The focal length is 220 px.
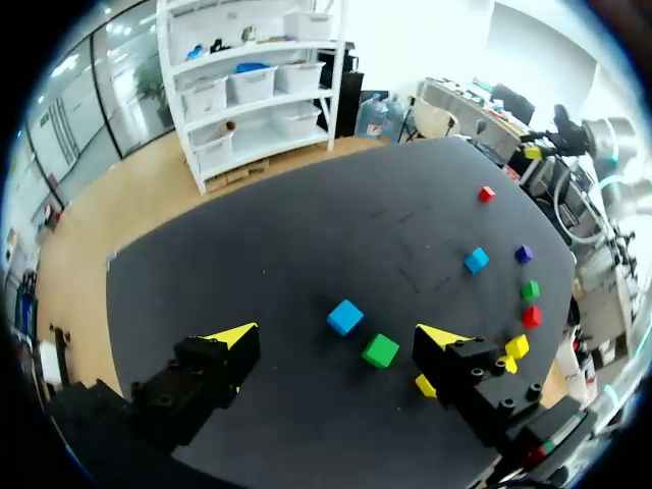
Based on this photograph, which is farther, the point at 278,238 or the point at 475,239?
the point at 475,239

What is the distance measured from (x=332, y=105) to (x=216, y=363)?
1.758 m

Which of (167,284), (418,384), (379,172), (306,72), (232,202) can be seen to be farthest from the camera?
(306,72)

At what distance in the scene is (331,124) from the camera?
5.082ft

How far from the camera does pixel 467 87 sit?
156.3cm

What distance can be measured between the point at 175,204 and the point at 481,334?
1783 mm

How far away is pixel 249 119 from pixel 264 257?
180.0 centimetres

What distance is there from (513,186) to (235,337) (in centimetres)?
86.7

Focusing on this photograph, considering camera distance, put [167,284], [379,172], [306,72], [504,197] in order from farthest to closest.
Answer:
[306,72] → [504,197] → [379,172] → [167,284]

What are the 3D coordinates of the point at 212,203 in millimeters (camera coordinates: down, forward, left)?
(-86, 351, 233)

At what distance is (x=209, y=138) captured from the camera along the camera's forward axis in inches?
44.33

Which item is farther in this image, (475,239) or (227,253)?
(475,239)

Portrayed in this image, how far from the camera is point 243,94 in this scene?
0.977 meters

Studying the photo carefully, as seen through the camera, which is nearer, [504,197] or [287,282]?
[287,282]

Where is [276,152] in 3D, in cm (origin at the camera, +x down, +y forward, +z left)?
(-73.8, 147.8, 45.1)

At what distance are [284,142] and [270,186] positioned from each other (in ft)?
4.428

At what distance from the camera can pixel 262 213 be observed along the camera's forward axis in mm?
348

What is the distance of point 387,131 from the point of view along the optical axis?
1.938 metres

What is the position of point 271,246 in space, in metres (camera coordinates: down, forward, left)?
(-0.004, 0.315, 0.097)

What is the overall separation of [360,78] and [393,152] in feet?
4.873

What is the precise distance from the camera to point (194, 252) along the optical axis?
0.290 meters

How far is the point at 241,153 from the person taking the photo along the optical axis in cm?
137.2

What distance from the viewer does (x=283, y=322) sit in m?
0.255
